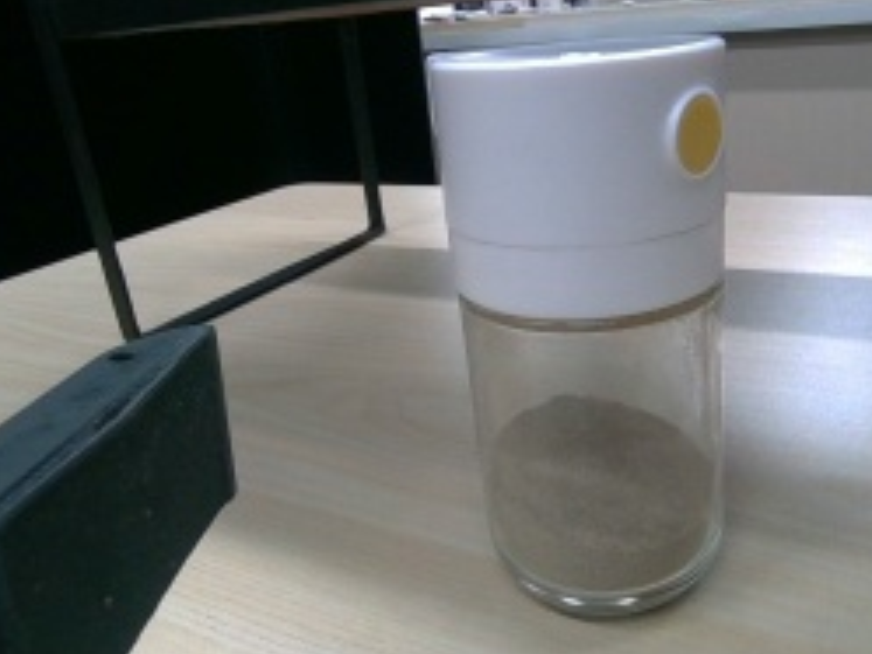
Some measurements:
Q: please estimate depth for the white-capped spice shaker
Report lengths in inches. Just the number.
A: 7.6
Q: I'd like to know the width of the white-capped spice shaker. Report lengths in inches. Just the number.
A: 2.8
